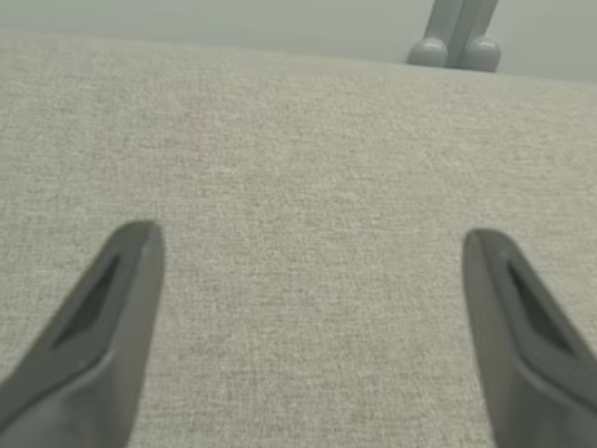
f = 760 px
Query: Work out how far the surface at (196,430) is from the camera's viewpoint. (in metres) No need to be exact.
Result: 0.22 meters
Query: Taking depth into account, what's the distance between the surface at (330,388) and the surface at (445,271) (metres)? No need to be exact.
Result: 0.07 meters
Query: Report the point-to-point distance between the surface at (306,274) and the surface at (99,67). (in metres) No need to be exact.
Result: 0.17 meters
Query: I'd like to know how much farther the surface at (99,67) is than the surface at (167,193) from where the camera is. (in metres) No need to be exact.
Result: 0.07 meters
